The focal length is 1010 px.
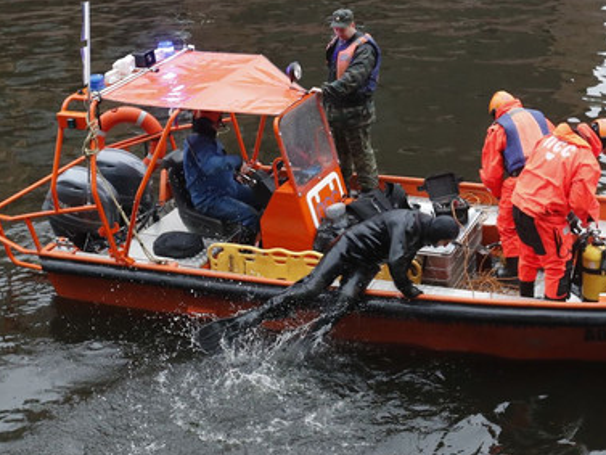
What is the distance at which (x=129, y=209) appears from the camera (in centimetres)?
958

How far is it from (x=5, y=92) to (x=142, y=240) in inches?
289

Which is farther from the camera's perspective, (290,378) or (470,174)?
(470,174)

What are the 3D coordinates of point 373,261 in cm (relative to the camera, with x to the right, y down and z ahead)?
(56, 27, 804)

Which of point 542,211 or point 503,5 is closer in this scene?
point 542,211

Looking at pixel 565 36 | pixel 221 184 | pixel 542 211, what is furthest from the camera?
pixel 565 36

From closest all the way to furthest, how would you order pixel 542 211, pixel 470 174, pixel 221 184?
pixel 542 211, pixel 221 184, pixel 470 174

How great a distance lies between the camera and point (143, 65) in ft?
29.9

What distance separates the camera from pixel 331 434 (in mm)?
7308

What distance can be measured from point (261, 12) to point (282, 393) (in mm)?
12996

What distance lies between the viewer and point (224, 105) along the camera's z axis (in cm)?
838

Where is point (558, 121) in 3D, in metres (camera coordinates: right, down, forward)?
(3.46, -1.44, 13.51)

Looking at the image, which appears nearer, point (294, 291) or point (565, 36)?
point (294, 291)

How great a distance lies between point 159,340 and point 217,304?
621 mm

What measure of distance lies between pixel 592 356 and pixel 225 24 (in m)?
12.6

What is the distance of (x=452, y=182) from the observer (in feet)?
30.0

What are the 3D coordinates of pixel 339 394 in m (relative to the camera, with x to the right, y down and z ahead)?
(0.29, 1.30, 7.84)

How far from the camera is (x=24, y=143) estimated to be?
13.7 m

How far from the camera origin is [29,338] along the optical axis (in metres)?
9.12

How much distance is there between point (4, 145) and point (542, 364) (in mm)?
8427

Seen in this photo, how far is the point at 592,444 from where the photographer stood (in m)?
7.13

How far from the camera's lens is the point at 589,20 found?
18194mm

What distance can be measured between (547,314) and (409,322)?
3.81 feet
